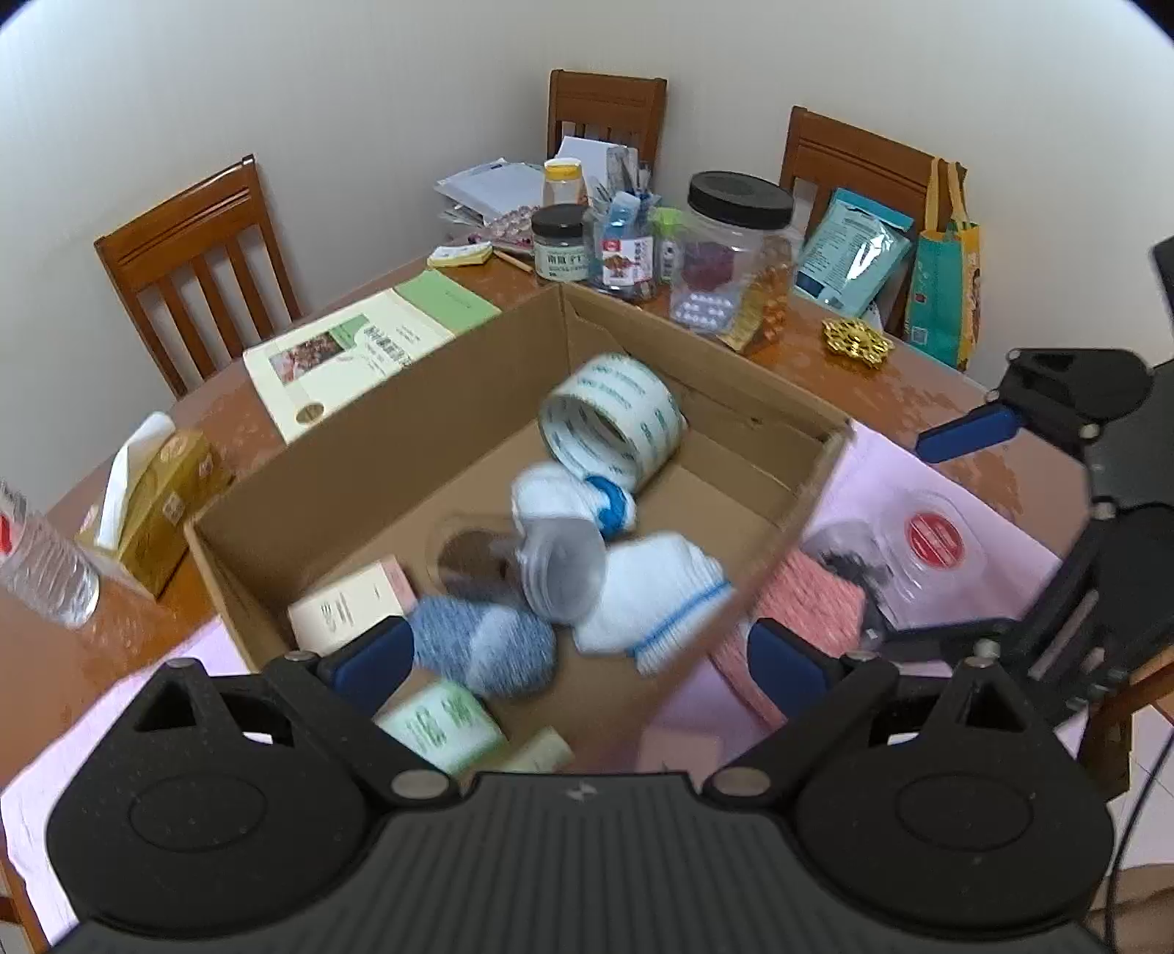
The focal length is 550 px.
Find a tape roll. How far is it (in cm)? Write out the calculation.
Pixel: (613, 422)
Edge pixels: (568, 379), (658, 469)
Apparent size = √((658 - 568)² + (469 - 379)²) = 127 px
True size ≈ 7.9 cm
Depth = focal length · true size / apparent size = 550 · 7.9 / 127 = 34.2 cm
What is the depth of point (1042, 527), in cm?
34.0
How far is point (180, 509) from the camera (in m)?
0.349
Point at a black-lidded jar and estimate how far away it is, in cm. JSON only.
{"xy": [560, 249], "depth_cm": 53.1}
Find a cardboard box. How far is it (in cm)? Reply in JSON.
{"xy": [442, 439], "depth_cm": 35.9}
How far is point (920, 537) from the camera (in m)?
0.295
